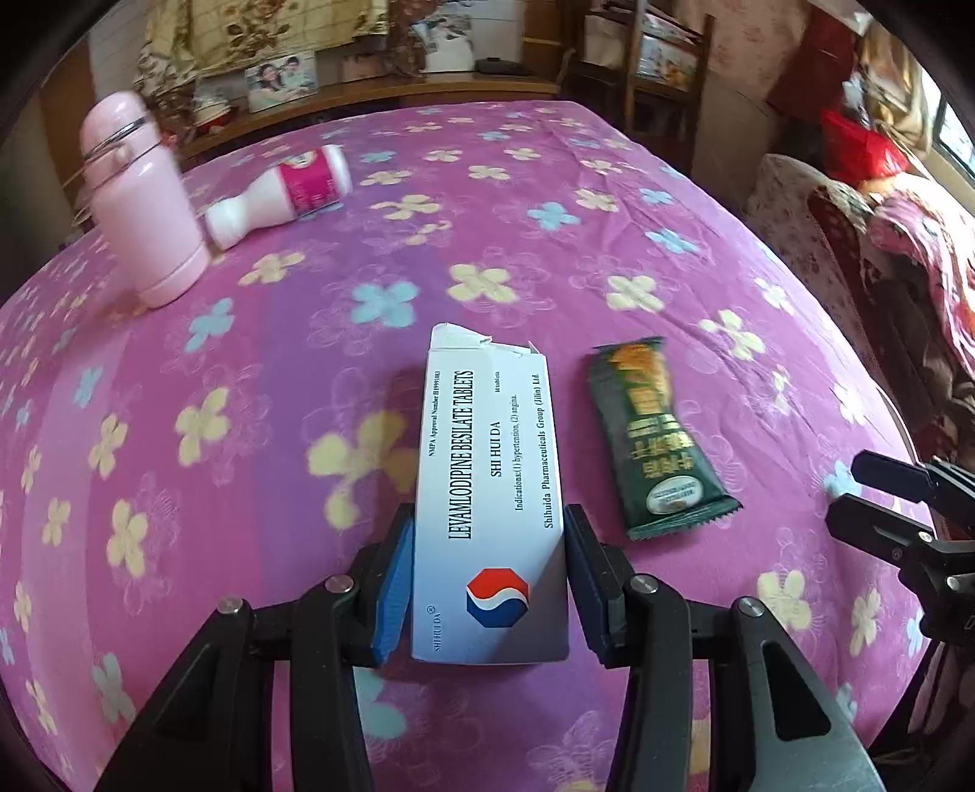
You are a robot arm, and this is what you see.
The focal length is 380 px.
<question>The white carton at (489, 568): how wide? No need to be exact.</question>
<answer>about 4 cm</answer>
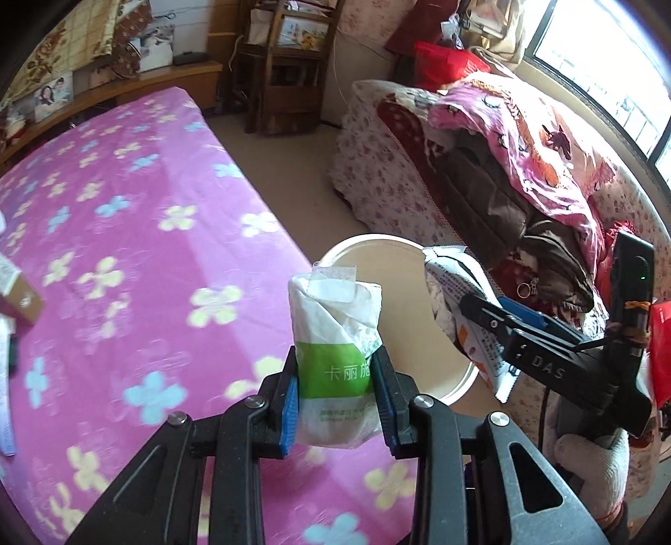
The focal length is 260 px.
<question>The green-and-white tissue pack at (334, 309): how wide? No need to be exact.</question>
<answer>about 3 cm</answer>
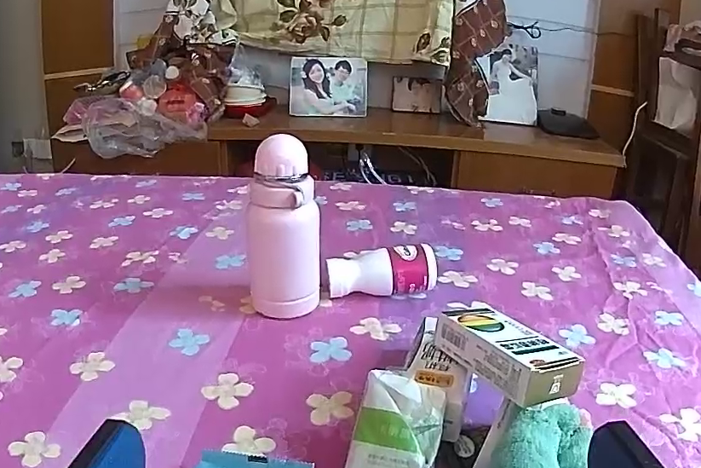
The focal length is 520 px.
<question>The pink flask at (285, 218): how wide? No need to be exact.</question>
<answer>about 6 cm</answer>
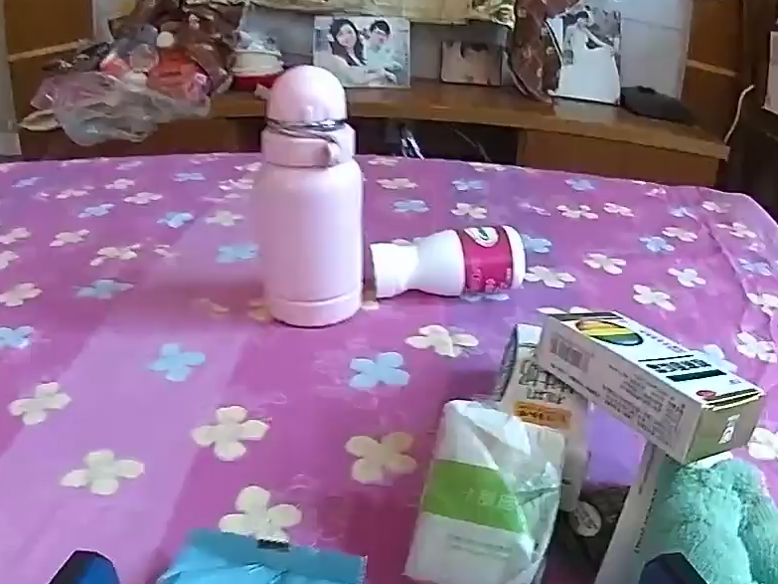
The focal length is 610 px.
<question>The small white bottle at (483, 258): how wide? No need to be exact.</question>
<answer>about 5 cm</answer>
